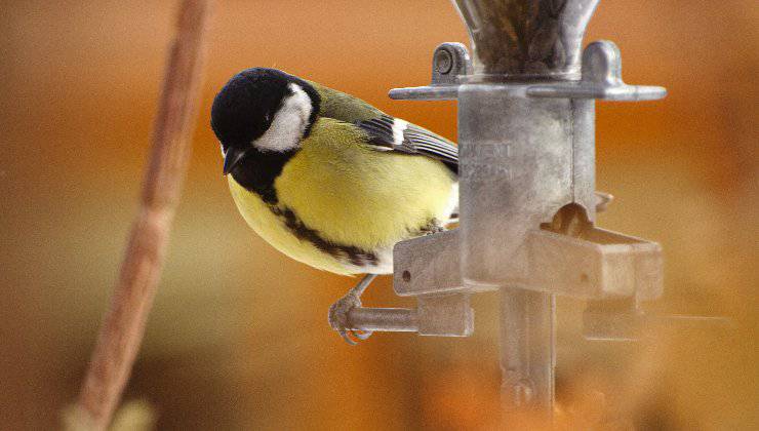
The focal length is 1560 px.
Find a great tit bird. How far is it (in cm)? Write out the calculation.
Pixel: (330, 174)
Opposite edges: (213, 101), (433, 232)
Size in pixels = sqrt((433 - 213)^2 + (232 - 101)^2) = 256 px
Physical size: about 6.6 cm
Distance = focal length * physical size / size in pixels = 1560 * 6.6 / 256 = 40.2 cm
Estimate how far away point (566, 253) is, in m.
0.33
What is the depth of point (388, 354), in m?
0.55
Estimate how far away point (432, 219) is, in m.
0.41
